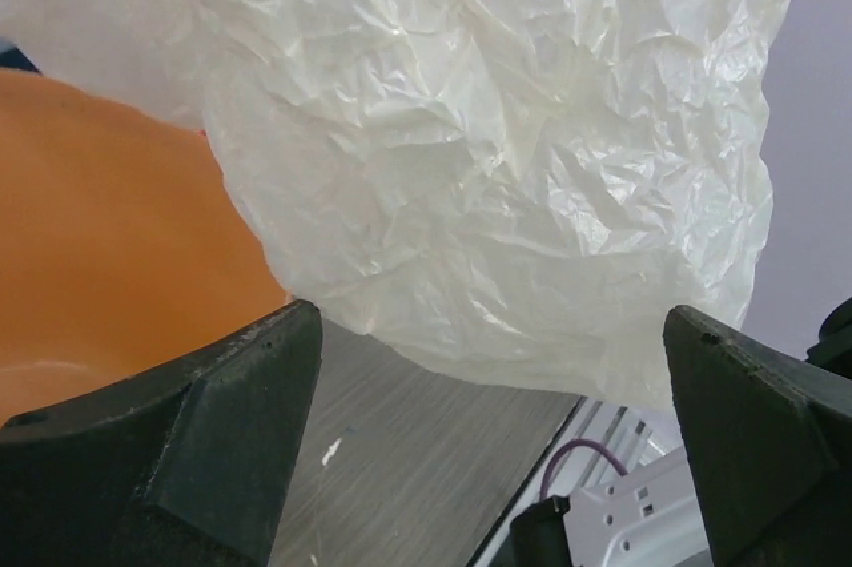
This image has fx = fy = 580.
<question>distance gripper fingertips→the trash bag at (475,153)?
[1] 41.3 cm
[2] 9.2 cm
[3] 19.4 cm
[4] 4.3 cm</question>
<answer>[4]</answer>
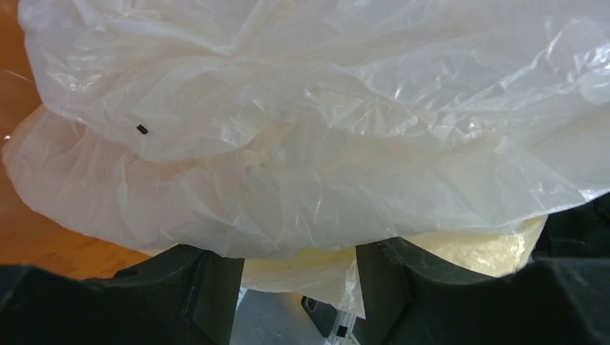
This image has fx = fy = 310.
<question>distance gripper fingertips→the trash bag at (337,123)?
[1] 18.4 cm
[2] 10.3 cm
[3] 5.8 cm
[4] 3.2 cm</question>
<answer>[3]</answer>
